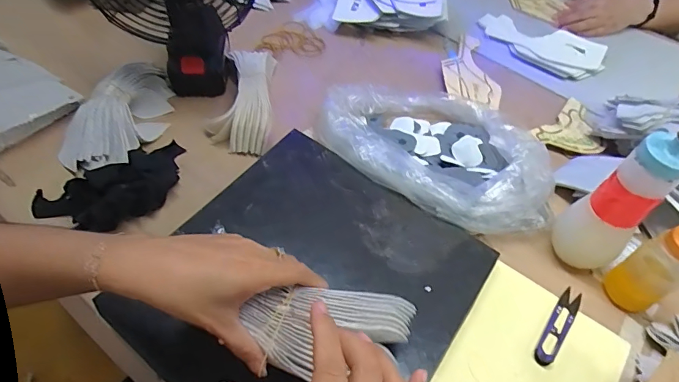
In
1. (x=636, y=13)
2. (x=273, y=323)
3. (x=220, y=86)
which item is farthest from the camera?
(x=636, y=13)

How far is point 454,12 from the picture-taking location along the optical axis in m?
0.869

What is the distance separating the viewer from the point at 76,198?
0.495 metres

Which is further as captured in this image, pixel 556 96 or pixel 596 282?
pixel 556 96

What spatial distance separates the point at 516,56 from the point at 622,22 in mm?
238

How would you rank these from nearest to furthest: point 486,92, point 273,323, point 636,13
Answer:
point 273,323, point 486,92, point 636,13

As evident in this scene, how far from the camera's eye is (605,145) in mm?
620

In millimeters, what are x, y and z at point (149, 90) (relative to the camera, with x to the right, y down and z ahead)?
(-259, -137, 602)

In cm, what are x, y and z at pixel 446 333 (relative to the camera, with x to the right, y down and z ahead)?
(10.7, 14.2, 44.0)

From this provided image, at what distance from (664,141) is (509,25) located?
19.01 inches

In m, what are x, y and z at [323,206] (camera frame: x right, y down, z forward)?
(-0.018, 0.018, 0.506)

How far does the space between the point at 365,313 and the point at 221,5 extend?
0.412 m

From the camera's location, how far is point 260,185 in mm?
521

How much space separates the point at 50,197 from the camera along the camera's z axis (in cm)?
51.8

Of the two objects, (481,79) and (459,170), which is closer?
(459,170)

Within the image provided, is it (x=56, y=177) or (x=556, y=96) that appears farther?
(x=556, y=96)

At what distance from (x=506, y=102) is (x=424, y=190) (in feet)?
0.959

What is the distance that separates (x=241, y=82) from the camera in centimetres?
59.0

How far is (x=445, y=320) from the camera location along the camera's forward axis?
17.54 inches

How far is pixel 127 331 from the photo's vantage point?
1.412 feet

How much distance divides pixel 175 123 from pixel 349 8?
1.176ft

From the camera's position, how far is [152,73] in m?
0.619

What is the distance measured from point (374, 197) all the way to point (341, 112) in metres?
0.124
